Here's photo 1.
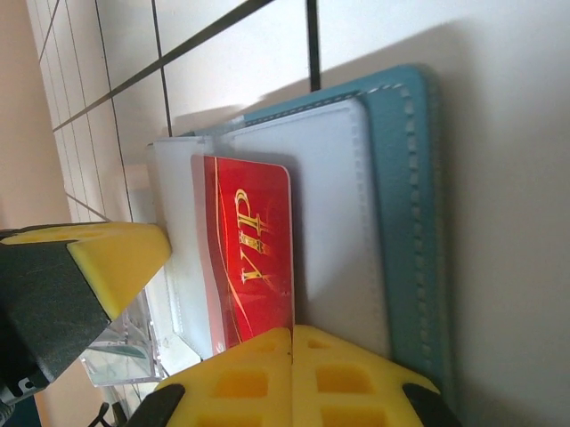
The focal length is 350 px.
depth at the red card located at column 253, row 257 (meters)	0.097
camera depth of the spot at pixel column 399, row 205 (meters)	0.065
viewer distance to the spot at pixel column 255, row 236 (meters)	0.094
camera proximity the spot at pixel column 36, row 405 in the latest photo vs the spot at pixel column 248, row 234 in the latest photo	spot at pixel column 248, row 234 in the latest photo
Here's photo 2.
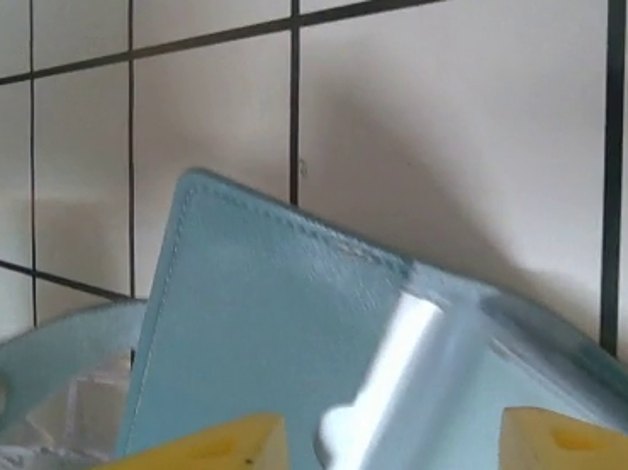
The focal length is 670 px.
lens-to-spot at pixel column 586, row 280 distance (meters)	0.140
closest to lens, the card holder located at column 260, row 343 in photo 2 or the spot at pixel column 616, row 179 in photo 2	spot at pixel column 616, row 179 in photo 2
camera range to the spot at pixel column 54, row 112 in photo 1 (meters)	0.488
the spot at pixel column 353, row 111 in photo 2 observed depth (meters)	0.186
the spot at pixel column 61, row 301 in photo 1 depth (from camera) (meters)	0.134
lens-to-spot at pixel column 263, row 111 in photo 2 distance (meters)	0.215
